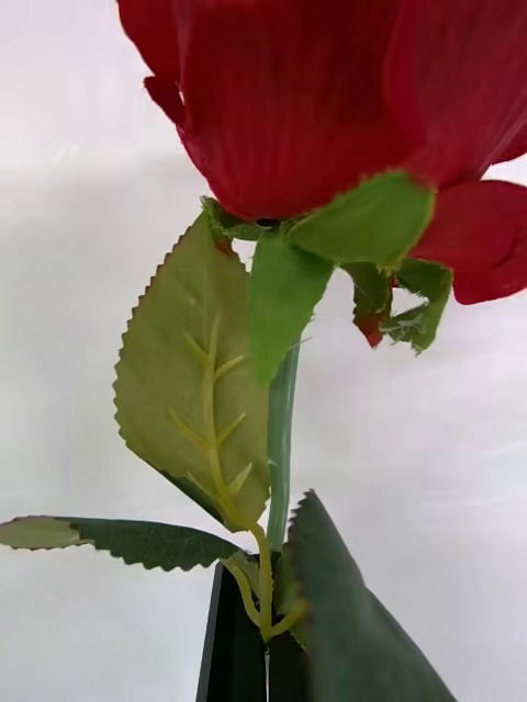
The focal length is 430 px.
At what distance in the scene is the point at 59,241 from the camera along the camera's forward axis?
15.5 centimetres

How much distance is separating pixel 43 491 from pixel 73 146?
13.1 cm

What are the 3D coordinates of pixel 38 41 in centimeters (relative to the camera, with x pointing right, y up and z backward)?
(-7.3, 10.5, -14.3)

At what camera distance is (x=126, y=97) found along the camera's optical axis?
149 millimetres

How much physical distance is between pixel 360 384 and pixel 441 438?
4.5 cm

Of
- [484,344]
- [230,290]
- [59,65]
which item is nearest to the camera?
[230,290]

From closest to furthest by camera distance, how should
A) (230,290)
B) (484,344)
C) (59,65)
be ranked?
(230,290) → (59,65) → (484,344)

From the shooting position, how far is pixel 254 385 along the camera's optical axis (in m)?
0.086

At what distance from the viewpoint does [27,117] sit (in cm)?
14.7

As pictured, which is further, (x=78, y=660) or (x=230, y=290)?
(x=78, y=660)

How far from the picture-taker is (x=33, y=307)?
0.158 m

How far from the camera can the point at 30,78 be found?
14.5cm

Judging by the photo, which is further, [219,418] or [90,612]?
[90,612]

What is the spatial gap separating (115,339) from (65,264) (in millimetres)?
32

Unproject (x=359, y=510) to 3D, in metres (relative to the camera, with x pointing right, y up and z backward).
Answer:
(0.044, -0.069, -0.188)

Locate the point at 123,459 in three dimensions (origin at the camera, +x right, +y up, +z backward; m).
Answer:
(-0.054, -0.043, -0.172)

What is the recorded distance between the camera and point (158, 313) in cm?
8.4

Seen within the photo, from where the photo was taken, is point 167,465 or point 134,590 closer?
point 167,465

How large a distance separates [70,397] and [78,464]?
28 mm

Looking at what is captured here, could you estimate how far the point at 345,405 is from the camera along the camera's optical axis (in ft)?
0.585

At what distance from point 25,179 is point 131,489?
0.403ft

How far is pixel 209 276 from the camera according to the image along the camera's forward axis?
0.084m

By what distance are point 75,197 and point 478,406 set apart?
0.181 m
